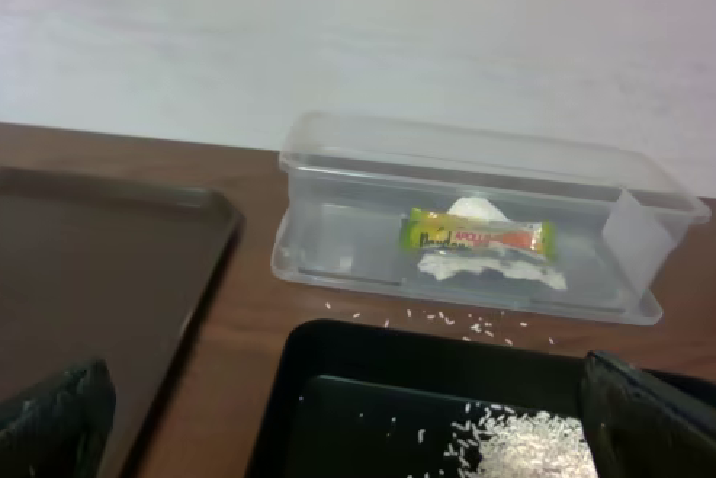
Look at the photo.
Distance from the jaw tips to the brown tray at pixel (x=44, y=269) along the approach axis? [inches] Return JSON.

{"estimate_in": 9.8}

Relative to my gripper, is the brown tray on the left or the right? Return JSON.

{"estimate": "left"}

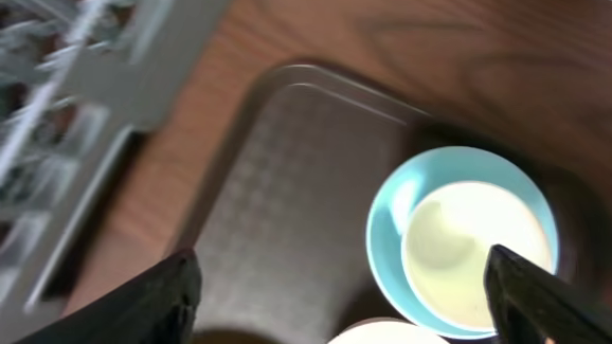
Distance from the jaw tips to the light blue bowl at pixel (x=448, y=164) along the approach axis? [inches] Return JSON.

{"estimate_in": 4.8}

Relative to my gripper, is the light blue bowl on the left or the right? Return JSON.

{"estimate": "right"}

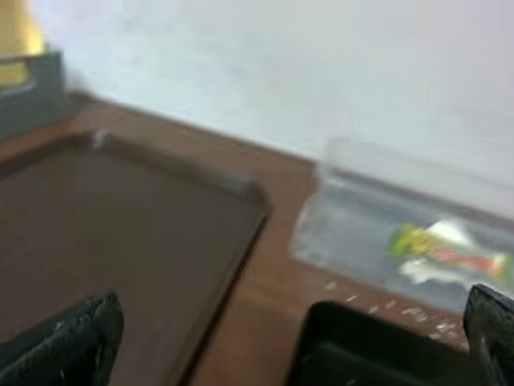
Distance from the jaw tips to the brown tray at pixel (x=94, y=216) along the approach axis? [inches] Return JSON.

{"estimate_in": 9.8}

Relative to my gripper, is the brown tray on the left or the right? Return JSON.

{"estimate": "left"}

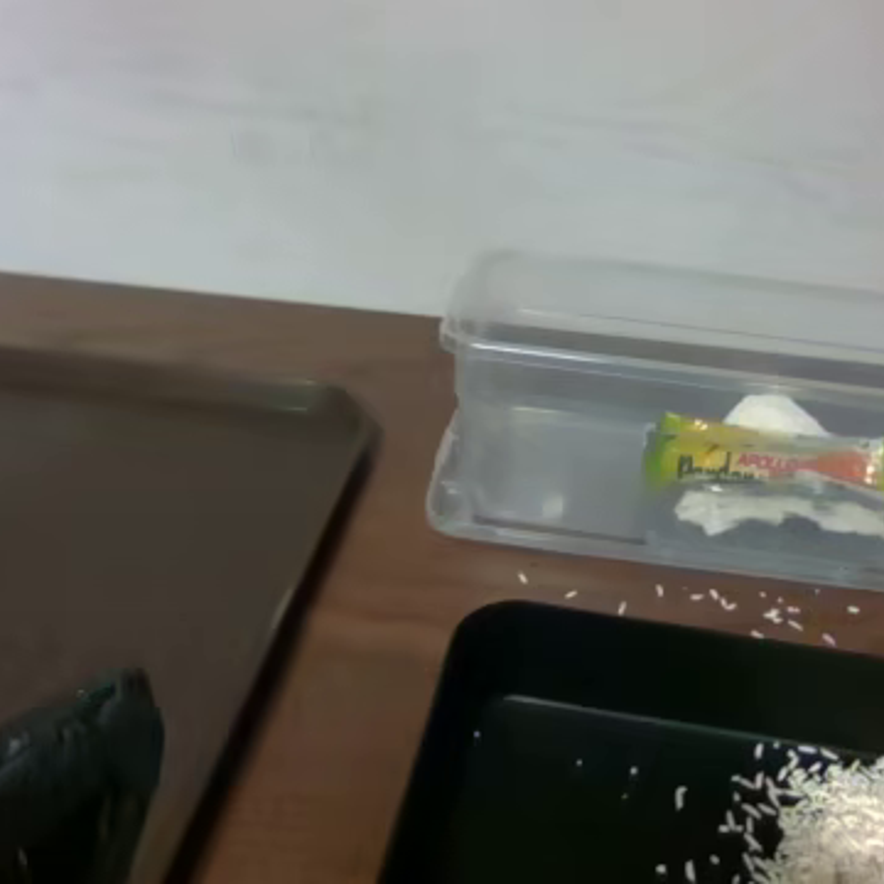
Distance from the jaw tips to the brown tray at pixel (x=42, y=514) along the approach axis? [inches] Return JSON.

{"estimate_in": 9.9}

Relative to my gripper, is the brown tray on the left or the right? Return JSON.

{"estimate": "left"}

